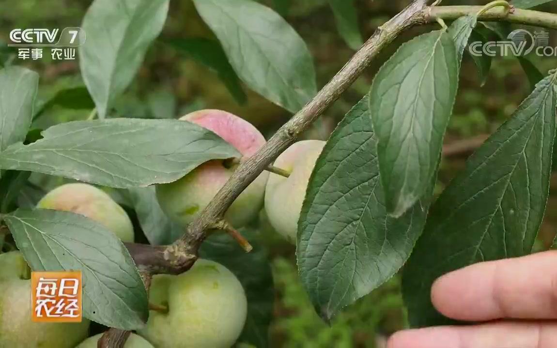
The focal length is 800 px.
Where along the depth axis is the green leaf at column 351, row 220, counting from the camera (cm)? Return JSON.
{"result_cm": 26.7}
What distance separates the unripe green plum at column 216, row 173 from the green leaf at column 351, row 220 (cm)? Return JSON.
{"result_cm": 5.5}
For this image, determine the depth of the fruit stem at column 233, row 234. (Unit: cm) Return JSON.
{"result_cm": 28.1}
